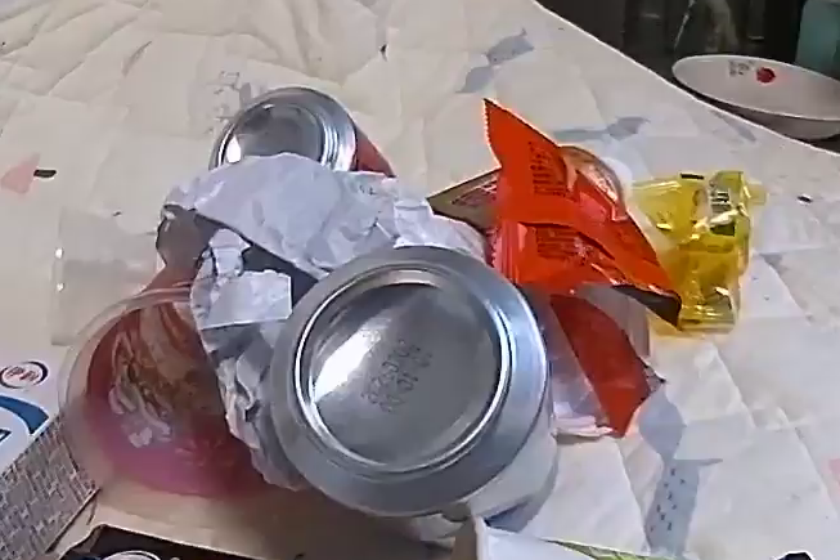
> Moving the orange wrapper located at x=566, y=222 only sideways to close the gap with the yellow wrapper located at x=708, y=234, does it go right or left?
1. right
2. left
1
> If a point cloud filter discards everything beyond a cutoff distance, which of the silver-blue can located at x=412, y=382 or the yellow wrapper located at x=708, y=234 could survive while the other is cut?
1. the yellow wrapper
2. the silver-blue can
2
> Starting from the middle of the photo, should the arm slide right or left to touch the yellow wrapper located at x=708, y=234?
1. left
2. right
2
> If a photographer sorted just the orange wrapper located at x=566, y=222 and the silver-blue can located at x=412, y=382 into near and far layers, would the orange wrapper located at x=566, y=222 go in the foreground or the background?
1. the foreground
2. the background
2
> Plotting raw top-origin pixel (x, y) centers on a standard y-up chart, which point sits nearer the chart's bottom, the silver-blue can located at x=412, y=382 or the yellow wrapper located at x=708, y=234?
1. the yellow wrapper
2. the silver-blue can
1
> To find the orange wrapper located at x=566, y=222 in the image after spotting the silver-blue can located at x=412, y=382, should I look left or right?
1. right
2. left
1
